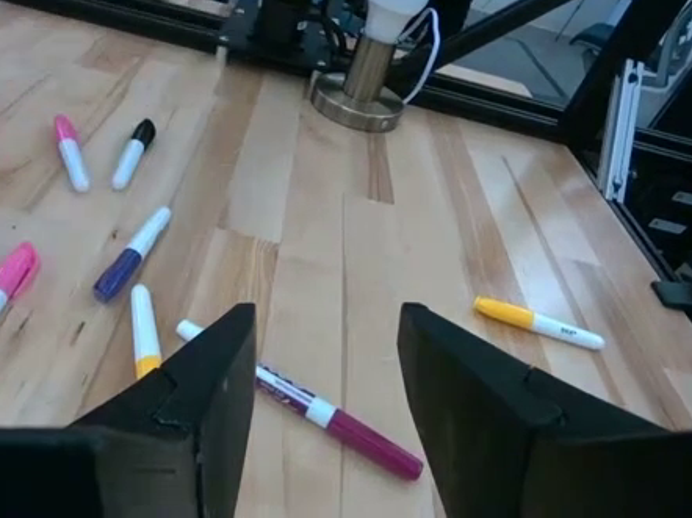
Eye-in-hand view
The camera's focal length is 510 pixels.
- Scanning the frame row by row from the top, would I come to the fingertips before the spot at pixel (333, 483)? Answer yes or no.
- Yes.
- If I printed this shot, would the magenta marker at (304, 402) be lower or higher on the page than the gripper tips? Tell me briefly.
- In the shot, the magenta marker at (304, 402) appears lower than the gripper tips.
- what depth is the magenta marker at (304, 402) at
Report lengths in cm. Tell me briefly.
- About 24.2 cm from the camera.
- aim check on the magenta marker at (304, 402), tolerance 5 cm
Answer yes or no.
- No.
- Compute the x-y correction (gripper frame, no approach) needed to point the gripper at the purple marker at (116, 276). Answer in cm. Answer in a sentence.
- It's 10.2 cm left and 5.6 cm down in the gripper's frame.
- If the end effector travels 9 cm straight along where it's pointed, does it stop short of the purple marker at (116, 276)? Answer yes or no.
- Yes.
